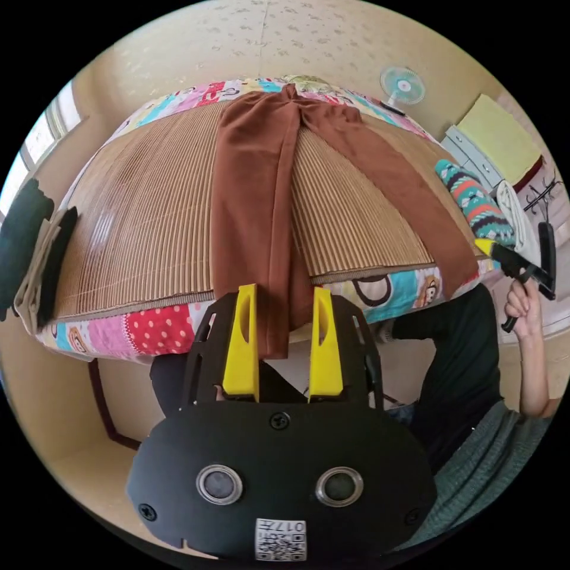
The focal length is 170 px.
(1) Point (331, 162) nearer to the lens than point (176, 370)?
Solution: No
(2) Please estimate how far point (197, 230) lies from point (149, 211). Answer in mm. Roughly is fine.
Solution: 156mm
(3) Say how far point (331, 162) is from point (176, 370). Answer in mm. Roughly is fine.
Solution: 575mm
